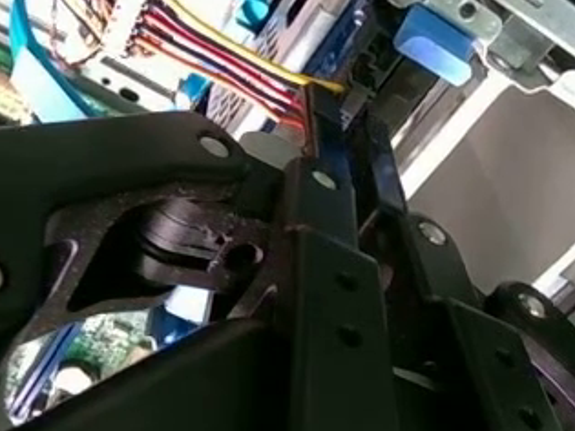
Operator: Tell me the distance from the viewpoint to the spot at (44, 252).
Robot: Its depth is about 7.7 centimeters.
Operator: What's the distance to the spot at (362, 6) from the camera position?
Robot: About 15.5 centimeters from the camera.
Operator: Which one is farther, camera-wise: the spot at (152, 194) or the spot at (86, 35)?
Robot: Probably the spot at (86, 35).
Operator: checking depth order, the spot at (201, 391) or the spot at (398, 214) nearer the camera?
Robot: Looks like the spot at (201, 391).
